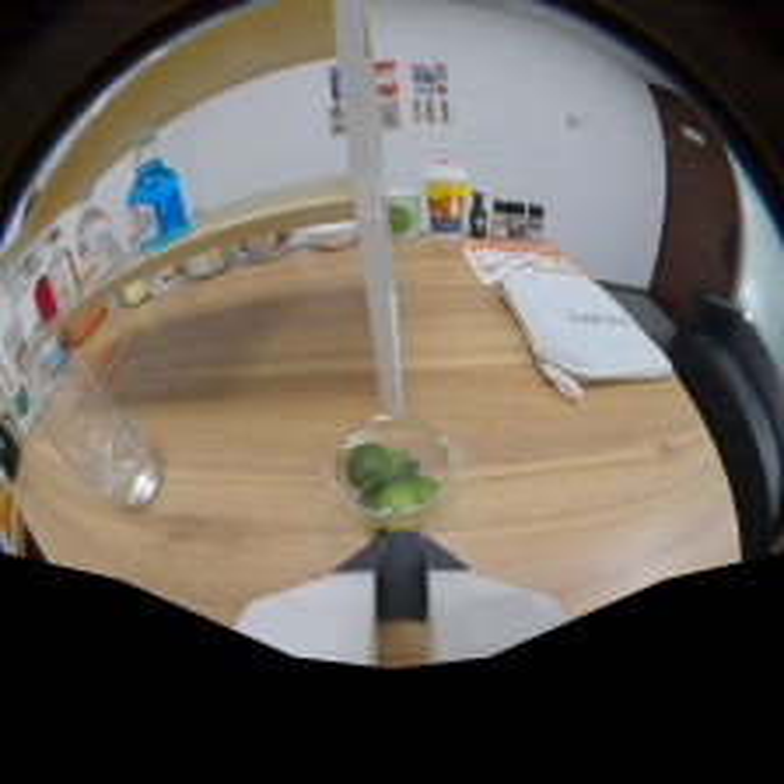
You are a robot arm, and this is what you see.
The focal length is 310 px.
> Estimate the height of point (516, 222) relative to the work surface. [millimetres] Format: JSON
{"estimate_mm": 43}
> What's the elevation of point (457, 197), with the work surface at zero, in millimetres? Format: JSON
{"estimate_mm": 88}
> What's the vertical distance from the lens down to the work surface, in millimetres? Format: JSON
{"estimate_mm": 181}
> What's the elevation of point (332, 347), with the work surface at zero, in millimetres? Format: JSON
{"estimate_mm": 0}
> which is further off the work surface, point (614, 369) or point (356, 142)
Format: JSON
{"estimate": "point (356, 142)"}
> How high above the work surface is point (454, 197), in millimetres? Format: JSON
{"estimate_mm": 88}
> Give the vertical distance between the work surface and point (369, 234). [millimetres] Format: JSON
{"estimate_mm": 142}
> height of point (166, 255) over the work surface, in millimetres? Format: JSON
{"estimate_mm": 156}
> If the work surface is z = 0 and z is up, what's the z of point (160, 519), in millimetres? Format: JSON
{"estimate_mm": 0}
